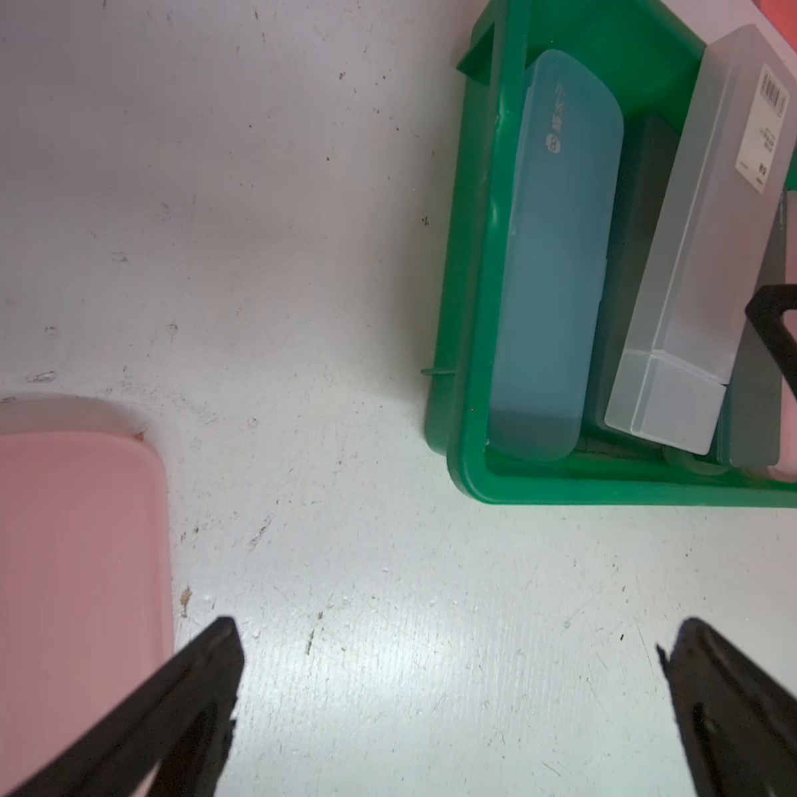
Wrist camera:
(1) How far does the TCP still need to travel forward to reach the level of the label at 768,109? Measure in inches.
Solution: Approximately 9.5 in.
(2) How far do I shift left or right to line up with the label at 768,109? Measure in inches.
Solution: 7.3 in right.
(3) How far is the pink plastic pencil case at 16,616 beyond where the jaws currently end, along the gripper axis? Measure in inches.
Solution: Approximately 1.3 in.
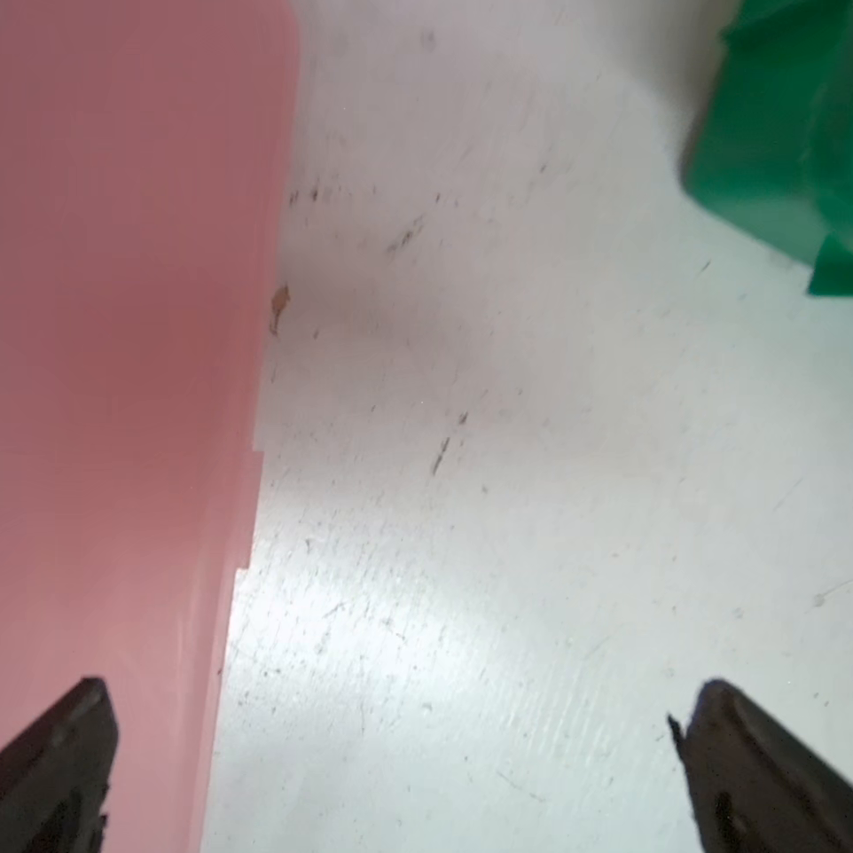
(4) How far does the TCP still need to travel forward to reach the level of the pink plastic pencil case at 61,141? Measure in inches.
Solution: Approximately 2.3 in.
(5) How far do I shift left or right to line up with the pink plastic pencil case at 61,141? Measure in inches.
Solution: 2.6 in left.
